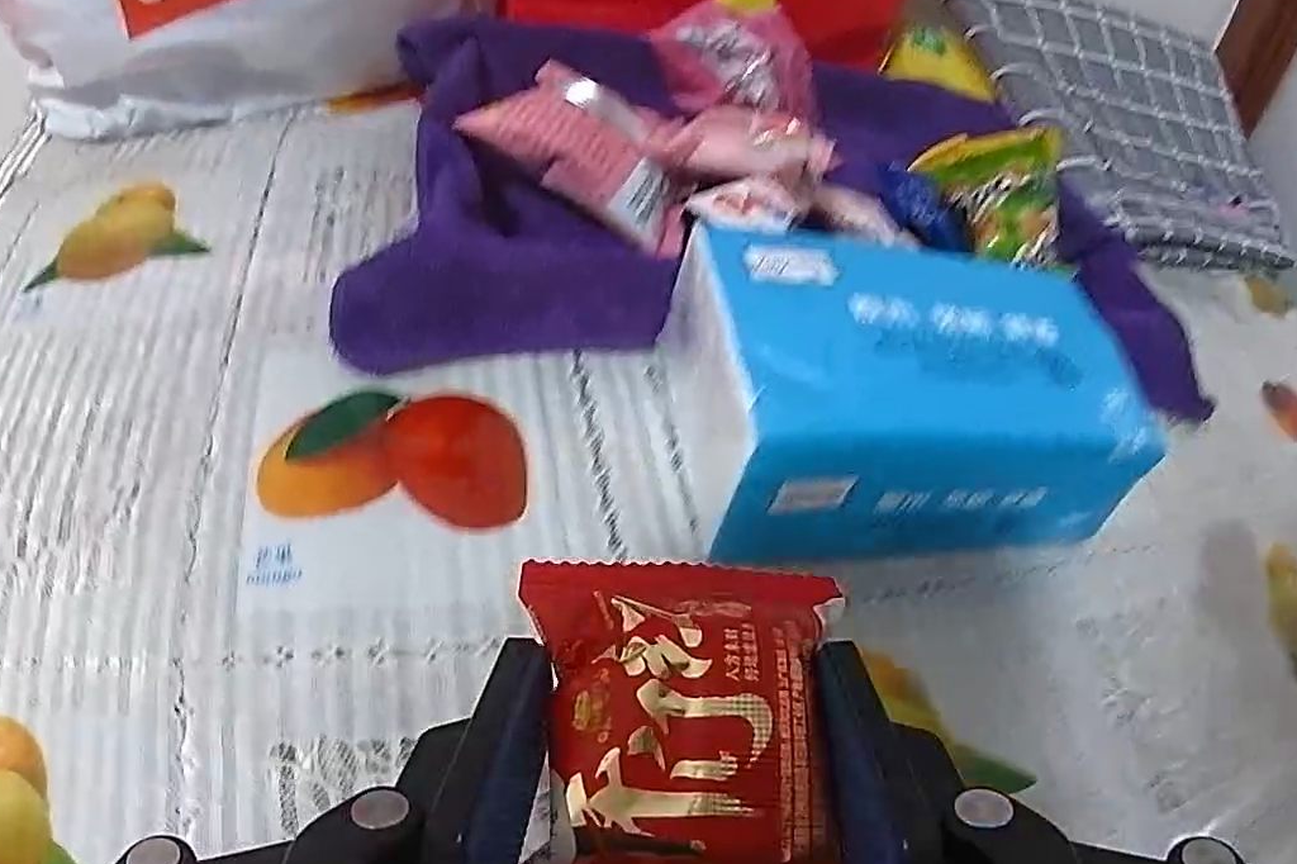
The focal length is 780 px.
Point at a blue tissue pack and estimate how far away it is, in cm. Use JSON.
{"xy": [864, 398], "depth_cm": 19.8}
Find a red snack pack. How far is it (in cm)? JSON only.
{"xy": [688, 781], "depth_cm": 9.5}
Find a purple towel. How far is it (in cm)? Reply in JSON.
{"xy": [498, 266], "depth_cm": 23.4}
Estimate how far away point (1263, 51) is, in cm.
52.8
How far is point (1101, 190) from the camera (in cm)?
39.8
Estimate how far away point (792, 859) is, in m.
0.092
